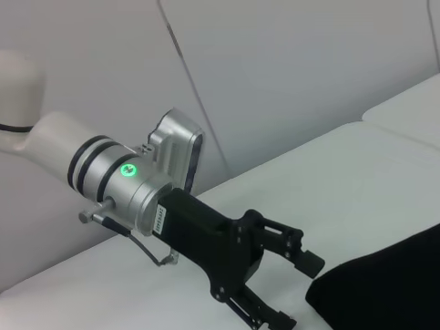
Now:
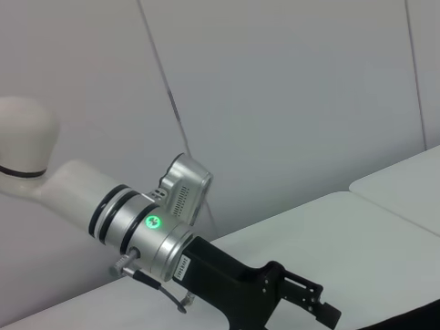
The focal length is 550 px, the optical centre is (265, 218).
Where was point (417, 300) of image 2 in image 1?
[433, 220]
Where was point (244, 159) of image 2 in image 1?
[251, 95]
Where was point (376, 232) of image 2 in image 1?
[390, 158]
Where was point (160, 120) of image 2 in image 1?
[161, 61]
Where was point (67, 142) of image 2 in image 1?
[69, 90]
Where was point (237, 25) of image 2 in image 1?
out of view
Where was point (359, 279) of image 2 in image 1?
[373, 205]
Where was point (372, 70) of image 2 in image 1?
out of view
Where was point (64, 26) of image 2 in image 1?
out of view
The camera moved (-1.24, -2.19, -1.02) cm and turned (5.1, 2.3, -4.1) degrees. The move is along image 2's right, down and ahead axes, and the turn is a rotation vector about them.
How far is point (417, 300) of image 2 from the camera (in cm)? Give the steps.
In image 1: (433, 220)
Lens distortion: small
Corrected for the turn = (433, 220) rotated by (-5.1, -2.3, 4.1) degrees = (408, 280)
Parallax in y = 280 - 300 = -20 px
Pixels from centre = 280 - 218 = 62 px
Depth = (focal length * move down - pixels from centre * move ahead) / parallax = (550 * (-2.19) - 62 * (-1.02)) / (-20) = (-1204.5 - (-63.24)) / (-20) = -1141.26 / (-20) = 57.1 cm
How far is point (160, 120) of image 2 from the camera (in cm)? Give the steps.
In image 1: (161, 61)
Lens distortion: small
Corrected for the turn = (161, 61) rotated by (-5.1, -2.3, 4.1) degrees = (150, 104)
Parallax in y = 104 - 120 = -16 px
Pixels from centre = 104 - 218 = -114 px
Depth = (focal length * move down - pixels from centre * move ahead) / parallax = (550 * (-2.19) - (-114) * (-1.02)) / (-16) = (-1204.5 - 116.28) / (-16) = -1320.78 / (-16) = 82.5 cm
